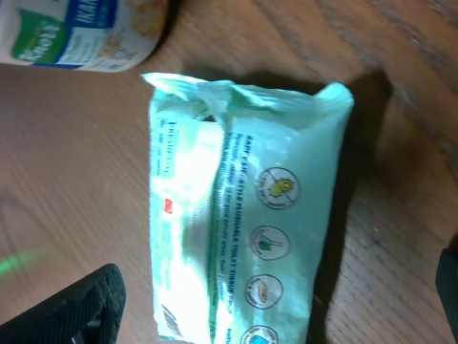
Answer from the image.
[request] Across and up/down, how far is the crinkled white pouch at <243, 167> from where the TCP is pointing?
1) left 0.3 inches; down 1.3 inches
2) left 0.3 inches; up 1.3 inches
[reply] 2) left 0.3 inches; up 1.3 inches
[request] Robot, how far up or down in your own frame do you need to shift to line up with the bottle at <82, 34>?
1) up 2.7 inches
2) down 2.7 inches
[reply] 1) up 2.7 inches
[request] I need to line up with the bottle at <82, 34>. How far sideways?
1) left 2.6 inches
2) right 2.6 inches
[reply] 1) left 2.6 inches
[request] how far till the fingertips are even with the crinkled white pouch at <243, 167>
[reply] 0.5 inches
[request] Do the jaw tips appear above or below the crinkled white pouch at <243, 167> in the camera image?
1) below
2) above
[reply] 1) below
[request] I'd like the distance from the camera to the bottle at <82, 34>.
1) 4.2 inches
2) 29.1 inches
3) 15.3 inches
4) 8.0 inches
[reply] 1) 4.2 inches
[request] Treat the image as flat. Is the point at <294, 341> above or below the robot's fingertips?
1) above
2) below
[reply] 2) below
